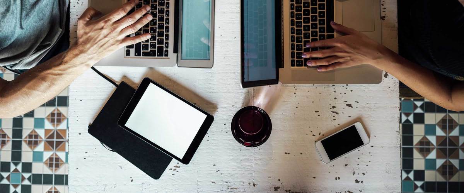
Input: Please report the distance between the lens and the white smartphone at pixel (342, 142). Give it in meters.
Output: 0.784 m
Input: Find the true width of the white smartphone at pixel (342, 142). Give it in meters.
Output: 0.062 m
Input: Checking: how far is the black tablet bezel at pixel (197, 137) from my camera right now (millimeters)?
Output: 774 mm
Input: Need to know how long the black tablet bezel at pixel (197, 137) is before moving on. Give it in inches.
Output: 8.0 in
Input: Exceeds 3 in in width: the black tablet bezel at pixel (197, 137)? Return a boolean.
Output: true
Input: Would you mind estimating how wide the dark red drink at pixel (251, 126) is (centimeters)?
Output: 10.2 cm
